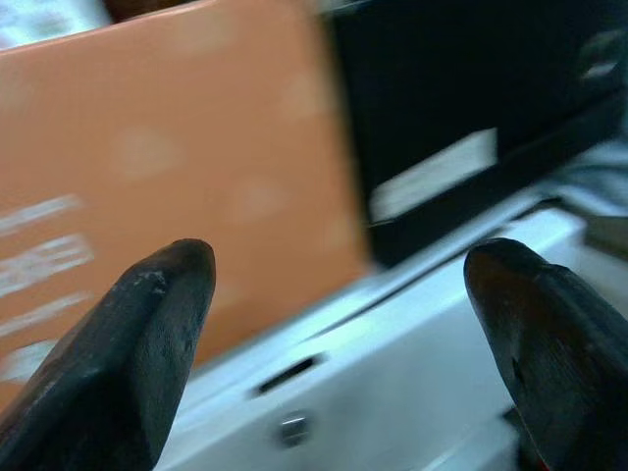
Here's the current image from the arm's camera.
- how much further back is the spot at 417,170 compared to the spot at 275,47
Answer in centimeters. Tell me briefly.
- Just about 5.4 centimeters.
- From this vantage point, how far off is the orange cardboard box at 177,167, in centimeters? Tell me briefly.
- Roughly 13.5 centimeters from the viewpoint.
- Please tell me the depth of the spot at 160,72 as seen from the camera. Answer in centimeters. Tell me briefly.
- The depth is 12.1 centimeters.
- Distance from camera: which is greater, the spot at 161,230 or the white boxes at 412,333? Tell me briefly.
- That's the white boxes at 412,333.
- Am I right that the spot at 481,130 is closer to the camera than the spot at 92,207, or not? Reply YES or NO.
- NO
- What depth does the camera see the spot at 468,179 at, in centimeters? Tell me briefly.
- 20.5 centimeters from the camera.
